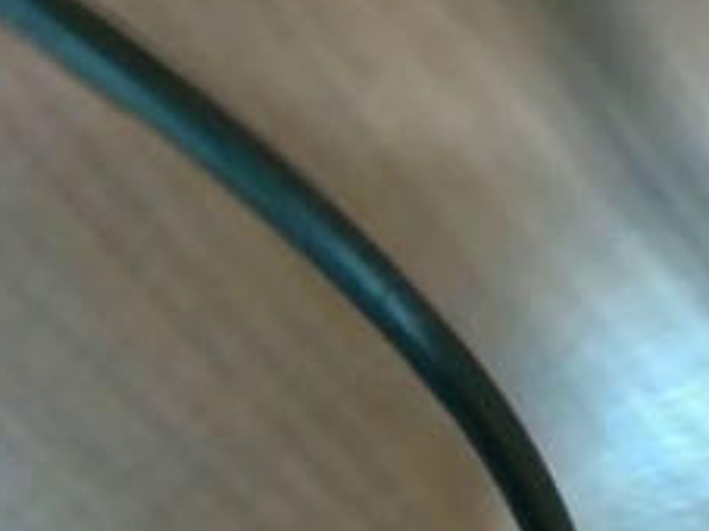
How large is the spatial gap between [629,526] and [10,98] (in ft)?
0.283

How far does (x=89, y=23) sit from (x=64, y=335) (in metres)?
0.034

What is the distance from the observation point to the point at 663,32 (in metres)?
0.119

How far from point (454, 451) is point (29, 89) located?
6.1 cm

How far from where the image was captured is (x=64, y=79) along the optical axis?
12.0cm

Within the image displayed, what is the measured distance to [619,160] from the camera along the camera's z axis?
0.396ft

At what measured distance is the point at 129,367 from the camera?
4.84 inches

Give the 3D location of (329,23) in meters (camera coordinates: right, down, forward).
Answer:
(-0.002, -0.027, 0.119)

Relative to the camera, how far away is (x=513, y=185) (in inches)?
4.76

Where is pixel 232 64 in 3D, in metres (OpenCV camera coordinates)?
(-0.012, -0.022, 0.120)

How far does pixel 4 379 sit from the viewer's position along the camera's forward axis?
123mm

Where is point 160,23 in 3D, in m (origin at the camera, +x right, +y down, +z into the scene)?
(-0.020, -0.026, 0.119)

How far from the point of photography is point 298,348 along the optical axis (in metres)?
0.123

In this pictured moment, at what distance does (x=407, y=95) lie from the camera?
12.0 centimetres

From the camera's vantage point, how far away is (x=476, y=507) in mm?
125

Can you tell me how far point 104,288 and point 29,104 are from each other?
0.068 feet
